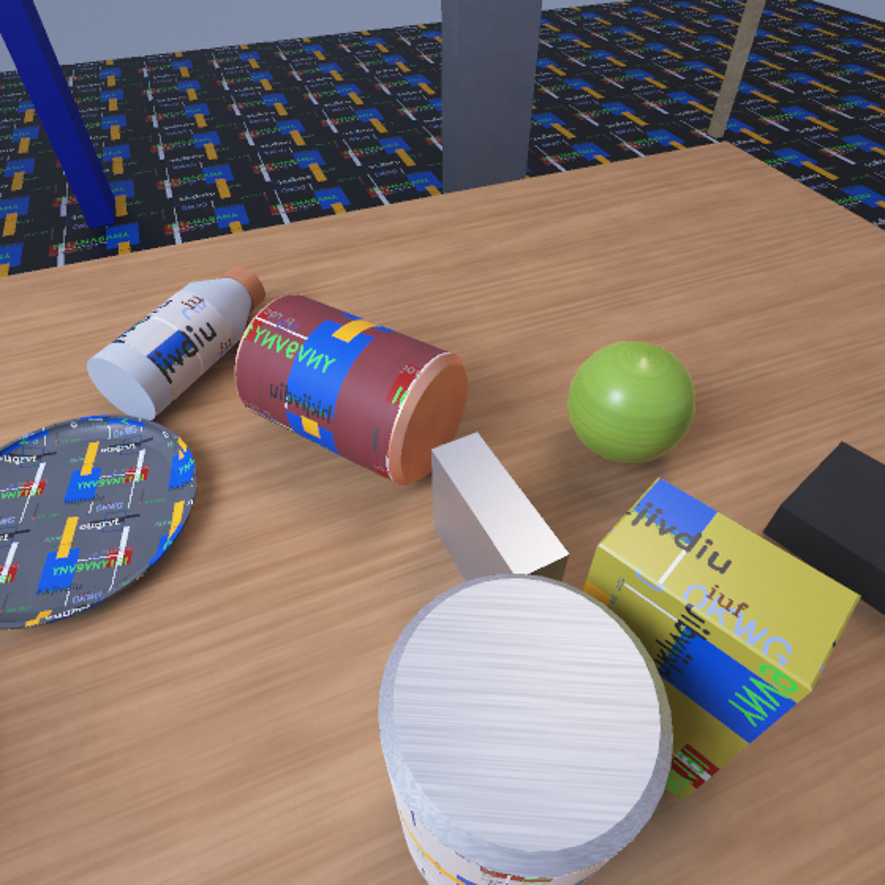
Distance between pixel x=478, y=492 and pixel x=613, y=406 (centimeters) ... 9
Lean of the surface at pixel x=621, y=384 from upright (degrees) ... 53
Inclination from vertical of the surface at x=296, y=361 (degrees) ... 51
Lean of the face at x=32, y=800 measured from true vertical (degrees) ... 90
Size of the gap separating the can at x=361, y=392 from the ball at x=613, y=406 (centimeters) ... 6
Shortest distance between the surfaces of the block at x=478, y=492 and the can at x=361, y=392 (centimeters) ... 2
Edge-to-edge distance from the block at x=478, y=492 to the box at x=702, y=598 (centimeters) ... 2
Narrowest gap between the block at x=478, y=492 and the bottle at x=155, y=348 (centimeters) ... 18
